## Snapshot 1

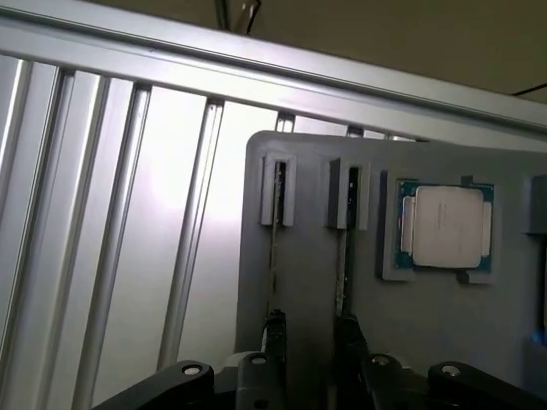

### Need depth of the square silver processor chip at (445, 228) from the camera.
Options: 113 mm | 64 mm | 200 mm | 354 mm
200 mm

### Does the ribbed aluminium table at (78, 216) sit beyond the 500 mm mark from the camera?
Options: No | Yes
No

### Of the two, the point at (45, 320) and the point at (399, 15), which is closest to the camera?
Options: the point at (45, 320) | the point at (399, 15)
the point at (45, 320)

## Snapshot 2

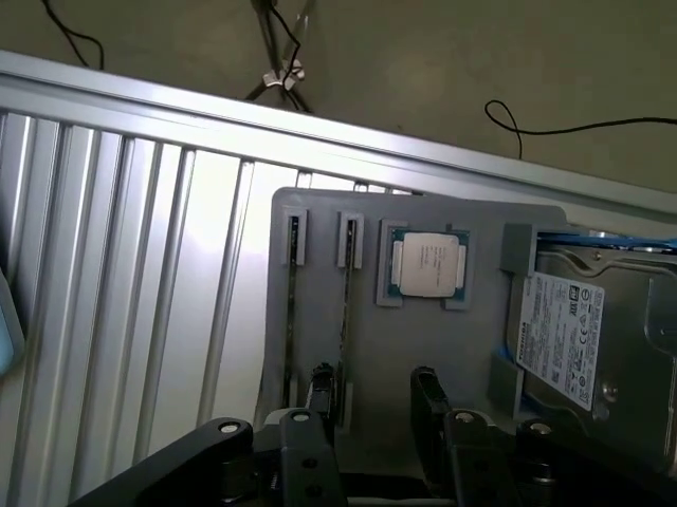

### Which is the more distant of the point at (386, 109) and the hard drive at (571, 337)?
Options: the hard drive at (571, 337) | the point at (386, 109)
the point at (386, 109)

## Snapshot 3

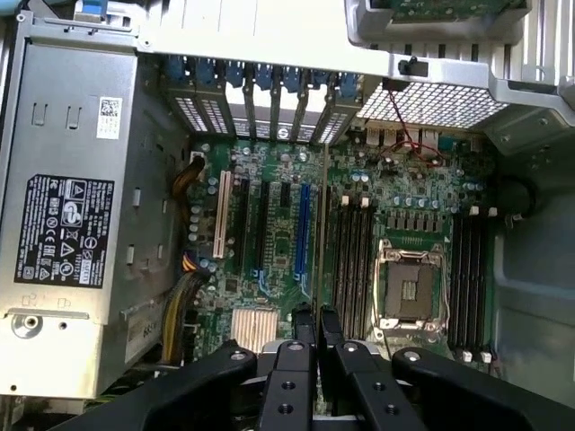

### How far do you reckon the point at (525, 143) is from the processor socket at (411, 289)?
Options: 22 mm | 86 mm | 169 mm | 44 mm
169 mm

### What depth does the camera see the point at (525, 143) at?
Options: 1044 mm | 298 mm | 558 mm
298 mm

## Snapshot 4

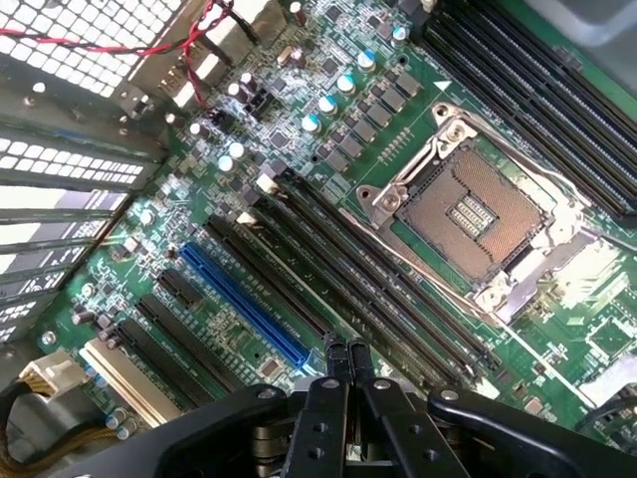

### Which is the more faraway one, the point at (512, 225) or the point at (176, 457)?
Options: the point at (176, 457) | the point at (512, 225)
the point at (512, 225)

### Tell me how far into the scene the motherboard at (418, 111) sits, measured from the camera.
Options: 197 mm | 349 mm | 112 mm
197 mm

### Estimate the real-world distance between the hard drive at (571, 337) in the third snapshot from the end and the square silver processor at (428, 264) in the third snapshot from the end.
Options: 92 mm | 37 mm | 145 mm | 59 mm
92 mm

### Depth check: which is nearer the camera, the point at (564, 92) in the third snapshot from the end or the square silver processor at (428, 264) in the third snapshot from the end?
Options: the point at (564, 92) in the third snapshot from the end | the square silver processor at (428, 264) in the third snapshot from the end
the square silver processor at (428, 264) in the third snapshot from the end

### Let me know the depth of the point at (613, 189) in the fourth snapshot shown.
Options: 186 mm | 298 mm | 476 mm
186 mm

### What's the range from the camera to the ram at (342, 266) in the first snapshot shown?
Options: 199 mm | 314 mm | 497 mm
199 mm

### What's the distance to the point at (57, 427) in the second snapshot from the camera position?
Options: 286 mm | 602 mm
286 mm

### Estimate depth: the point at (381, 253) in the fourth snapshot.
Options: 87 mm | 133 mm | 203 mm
203 mm

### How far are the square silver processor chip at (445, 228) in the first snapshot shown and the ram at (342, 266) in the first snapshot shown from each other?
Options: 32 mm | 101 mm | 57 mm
57 mm

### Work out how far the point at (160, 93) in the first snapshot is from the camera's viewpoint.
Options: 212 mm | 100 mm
212 mm

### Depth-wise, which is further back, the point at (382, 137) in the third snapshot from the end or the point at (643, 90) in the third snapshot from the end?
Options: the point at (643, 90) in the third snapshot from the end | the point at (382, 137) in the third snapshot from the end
the point at (643, 90) in the third snapshot from the end

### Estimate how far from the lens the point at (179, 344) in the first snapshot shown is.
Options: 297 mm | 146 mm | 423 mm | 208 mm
208 mm

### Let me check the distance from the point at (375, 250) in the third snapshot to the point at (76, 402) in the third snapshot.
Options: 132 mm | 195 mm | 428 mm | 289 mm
289 mm

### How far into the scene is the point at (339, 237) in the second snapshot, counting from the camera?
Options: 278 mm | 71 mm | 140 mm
278 mm

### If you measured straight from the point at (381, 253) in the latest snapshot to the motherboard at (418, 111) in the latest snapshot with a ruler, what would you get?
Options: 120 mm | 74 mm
74 mm

